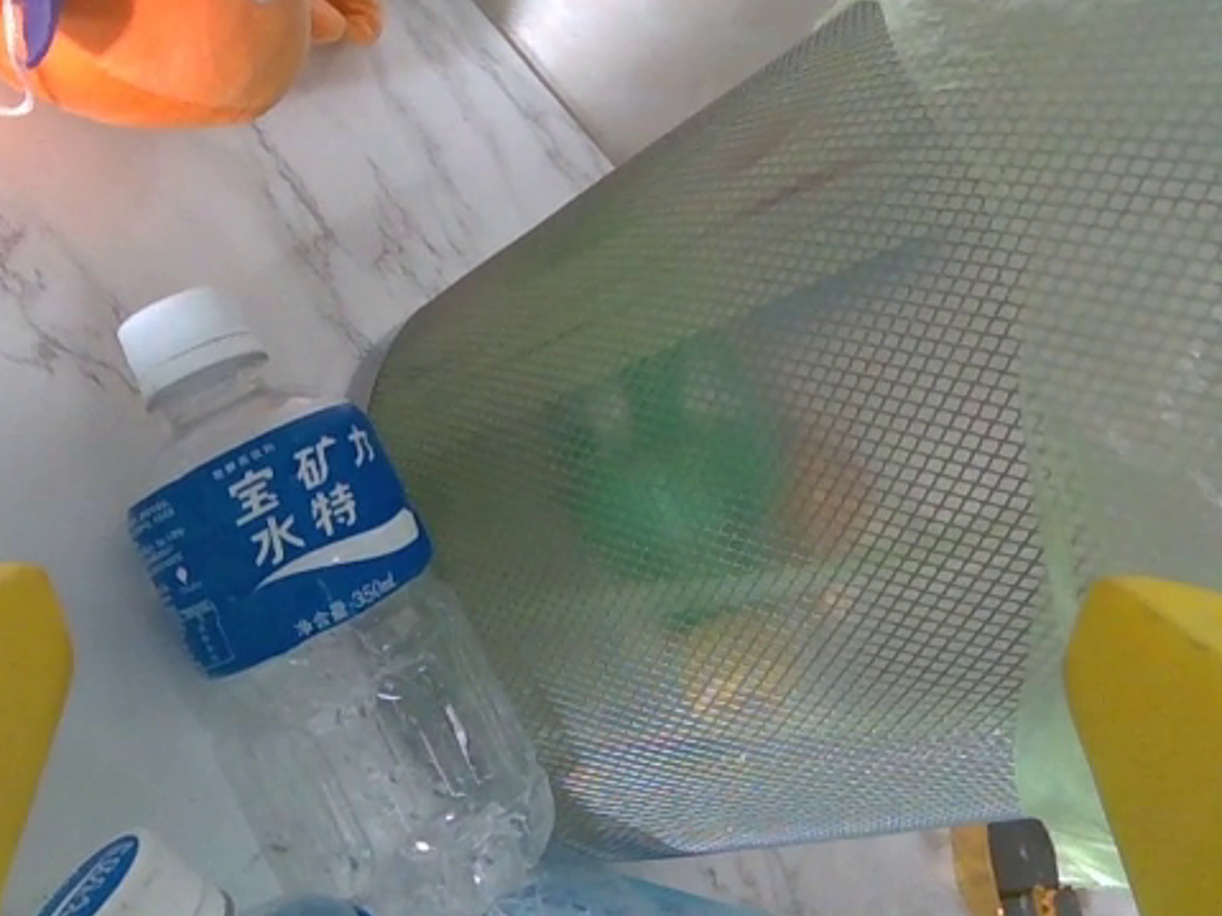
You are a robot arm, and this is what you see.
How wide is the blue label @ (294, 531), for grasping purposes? Roughly 2.4 inches.
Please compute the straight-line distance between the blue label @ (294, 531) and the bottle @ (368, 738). Somewhere around 2.0 inches.
